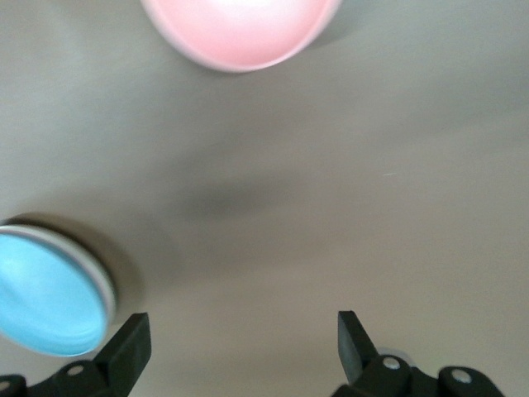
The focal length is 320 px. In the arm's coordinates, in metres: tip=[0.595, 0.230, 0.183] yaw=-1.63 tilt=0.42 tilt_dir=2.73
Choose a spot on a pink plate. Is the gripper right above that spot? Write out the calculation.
Pink plate: pixel (228, 35)
Where the gripper would land: (281, 170)
Gap right in the image ≈ -0.042 m
Gap up in the image ≈ 0.124 m
Image right, in the arm's axes = (cos(yaw), sin(yaw)) = (cos(-1.63), sin(-1.63)) = (-0.059, -0.998)
Image up, in the arm's axes = (-sin(yaw), cos(yaw)) = (0.998, -0.059)
Move = gap right · image right + gap up · image up = -0.042 · (-0.059, -0.998) + 0.124 · (0.998, -0.059) = (0.126, 0.035) m
Target = tip + move = (0.595, 0.230) + (0.126, 0.035) = (0.721, 0.265) m
Length of the move = √(0.126² + 0.035²) = 0.131 m
Lined up (within 0.02 m)? 0.131 ≥ 0.02, so no
